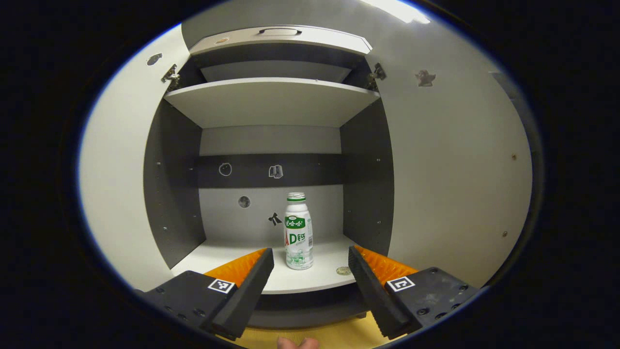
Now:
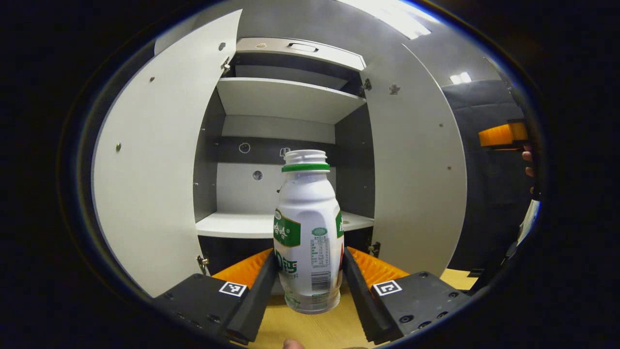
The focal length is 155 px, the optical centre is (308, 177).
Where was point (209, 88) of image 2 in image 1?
[148, 110]
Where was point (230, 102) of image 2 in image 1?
[199, 114]
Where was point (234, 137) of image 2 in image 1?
[214, 156]
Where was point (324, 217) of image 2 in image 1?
moved
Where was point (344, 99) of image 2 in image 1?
[347, 94]
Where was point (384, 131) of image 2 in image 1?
[412, 146]
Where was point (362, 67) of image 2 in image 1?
[367, 49]
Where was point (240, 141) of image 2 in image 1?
[220, 162]
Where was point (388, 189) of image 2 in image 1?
[409, 239]
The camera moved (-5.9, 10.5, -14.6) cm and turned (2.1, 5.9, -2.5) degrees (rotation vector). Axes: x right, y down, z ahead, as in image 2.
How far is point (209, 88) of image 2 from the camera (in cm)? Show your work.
In image 1: (148, 110)
Lens distortion: too large to triangulate
Depth by eye ≈ 26.7 cm
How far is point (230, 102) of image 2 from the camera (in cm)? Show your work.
In image 1: (199, 114)
Lens distortion: too large to triangulate
Depth by eye ≈ 45.7 cm
